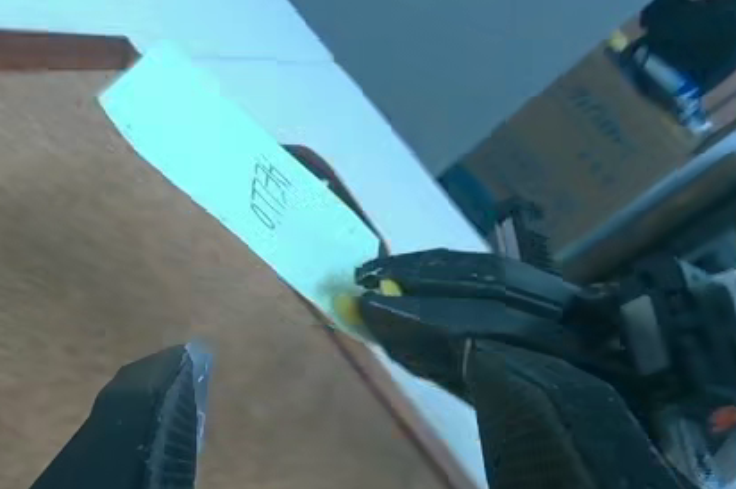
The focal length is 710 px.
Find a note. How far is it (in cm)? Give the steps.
Position in the image: (225, 172)
Edge pixels: (127, 70), (352, 279)
Size in pixels = √((352 − 127)² + (279 − 70)²) = 307 px
Real size ≈ 6.9 cm
Distance = focal length × real size / size in pixels = 710 × 6.9 / 307 = 16.0 cm
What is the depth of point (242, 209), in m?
0.16
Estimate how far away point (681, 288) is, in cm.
17.0
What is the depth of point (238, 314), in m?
0.27
